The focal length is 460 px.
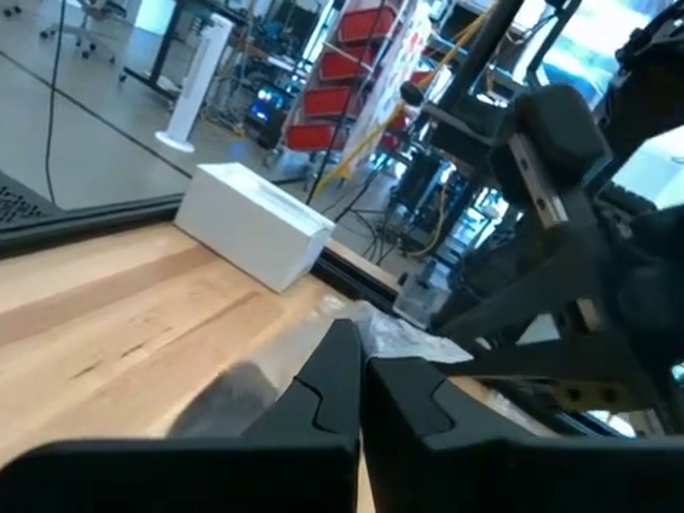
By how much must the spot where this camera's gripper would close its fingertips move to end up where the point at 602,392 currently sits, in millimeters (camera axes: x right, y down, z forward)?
(96, 32, 71)

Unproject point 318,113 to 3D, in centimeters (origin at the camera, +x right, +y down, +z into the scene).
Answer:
(-18.8, -110.3, 356.3)

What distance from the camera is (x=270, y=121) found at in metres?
3.88

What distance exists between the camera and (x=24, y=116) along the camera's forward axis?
93.11 inches

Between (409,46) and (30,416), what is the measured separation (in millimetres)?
3738

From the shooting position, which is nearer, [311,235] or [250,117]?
[311,235]

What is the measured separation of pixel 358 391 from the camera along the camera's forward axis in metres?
0.07

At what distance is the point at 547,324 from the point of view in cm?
19.4

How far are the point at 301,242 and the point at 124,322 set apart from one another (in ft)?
0.68

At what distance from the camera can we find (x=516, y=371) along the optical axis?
17.9 cm

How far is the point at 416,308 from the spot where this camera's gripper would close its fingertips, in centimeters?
52.5

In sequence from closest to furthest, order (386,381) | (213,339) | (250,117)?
(386,381) → (213,339) → (250,117)

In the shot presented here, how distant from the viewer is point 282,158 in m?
3.75

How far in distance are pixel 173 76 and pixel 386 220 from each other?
2.27 m

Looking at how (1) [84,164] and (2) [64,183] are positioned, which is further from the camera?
(1) [84,164]

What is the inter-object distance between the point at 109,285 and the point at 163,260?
0.08 metres

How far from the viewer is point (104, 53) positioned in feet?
13.40

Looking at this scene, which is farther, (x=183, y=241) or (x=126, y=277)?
(x=183, y=241)

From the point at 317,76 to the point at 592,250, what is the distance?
358.4 centimetres

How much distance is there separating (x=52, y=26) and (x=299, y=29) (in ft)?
7.36

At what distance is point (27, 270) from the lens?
0.35 metres

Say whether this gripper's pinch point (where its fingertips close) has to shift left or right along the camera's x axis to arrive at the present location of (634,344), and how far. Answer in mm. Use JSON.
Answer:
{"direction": "right", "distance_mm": 104}

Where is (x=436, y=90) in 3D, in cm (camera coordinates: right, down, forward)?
(19.3, -34.1, 96.5)

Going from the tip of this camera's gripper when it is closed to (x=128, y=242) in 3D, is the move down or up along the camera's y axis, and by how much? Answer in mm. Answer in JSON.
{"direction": "up", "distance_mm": 34}

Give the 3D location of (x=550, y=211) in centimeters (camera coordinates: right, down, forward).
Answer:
(8.9, -1.9, 20.3)

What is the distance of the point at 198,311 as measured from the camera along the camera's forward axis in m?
0.42

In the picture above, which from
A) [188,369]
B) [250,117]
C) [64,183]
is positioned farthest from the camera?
[250,117]
